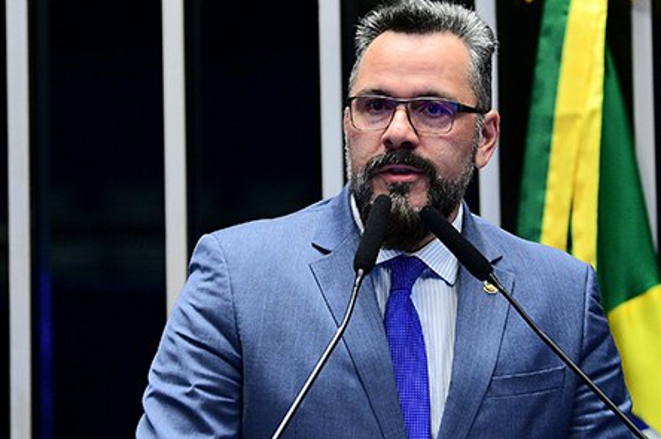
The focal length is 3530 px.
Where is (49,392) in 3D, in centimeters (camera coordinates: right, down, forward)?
(-75, 46, 942)

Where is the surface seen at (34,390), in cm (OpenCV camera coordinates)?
(-79, 46, 942)

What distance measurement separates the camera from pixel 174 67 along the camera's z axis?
9.51 meters

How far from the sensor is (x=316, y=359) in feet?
16.7

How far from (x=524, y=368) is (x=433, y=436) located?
0.66 ft

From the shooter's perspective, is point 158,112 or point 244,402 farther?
point 158,112

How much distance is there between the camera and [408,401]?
5.15 meters

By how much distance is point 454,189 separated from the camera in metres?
5.27

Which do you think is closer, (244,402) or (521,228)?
(244,402)

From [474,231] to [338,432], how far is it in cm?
60

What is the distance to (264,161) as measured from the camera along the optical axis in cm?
952

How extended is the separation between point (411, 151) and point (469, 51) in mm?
354

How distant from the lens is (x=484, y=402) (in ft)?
16.8

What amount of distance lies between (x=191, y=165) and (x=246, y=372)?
4.43m

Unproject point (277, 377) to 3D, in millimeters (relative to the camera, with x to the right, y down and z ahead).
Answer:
(-76, 228, 5098)

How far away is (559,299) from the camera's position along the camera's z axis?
5.47 metres

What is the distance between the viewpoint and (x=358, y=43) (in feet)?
18.0

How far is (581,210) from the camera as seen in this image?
345 inches

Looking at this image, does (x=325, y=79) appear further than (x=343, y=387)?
Yes

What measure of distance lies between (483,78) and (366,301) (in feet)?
1.68

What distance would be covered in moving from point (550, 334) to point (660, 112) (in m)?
4.10
